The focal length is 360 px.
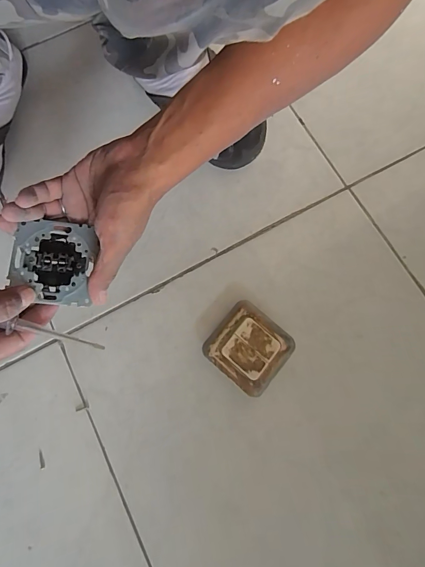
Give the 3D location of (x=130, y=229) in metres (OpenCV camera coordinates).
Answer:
(-0.065, -0.043, 0.275)

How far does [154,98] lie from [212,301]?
270mm

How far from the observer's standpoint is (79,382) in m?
0.42

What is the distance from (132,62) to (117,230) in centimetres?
19.3

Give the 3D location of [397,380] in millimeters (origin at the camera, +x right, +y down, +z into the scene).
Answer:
(201, 101, 443)

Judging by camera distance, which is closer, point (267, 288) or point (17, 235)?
point (17, 235)

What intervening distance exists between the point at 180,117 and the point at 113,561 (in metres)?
0.43

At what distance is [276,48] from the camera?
0.794 ft

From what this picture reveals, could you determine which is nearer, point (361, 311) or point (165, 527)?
point (165, 527)

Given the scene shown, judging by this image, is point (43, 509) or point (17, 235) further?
point (43, 509)

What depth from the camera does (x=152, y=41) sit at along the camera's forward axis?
306mm

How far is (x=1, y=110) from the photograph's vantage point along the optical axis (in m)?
0.40

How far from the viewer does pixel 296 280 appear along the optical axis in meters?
0.45

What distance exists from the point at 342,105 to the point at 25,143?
0.44 metres

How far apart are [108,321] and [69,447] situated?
13.6 centimetres

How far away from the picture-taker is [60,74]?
47.1 cm

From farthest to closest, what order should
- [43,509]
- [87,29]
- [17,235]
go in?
[87,29] → [43,509] → [17,235]

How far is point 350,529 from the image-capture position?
0.42 meters

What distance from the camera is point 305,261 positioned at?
455mm

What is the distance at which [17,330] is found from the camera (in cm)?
28.3

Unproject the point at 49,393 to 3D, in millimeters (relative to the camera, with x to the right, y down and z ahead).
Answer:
(-186, 121, 415)

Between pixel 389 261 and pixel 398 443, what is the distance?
7.75 inches

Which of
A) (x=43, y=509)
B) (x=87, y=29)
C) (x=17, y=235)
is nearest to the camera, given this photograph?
(x=17, y=235)
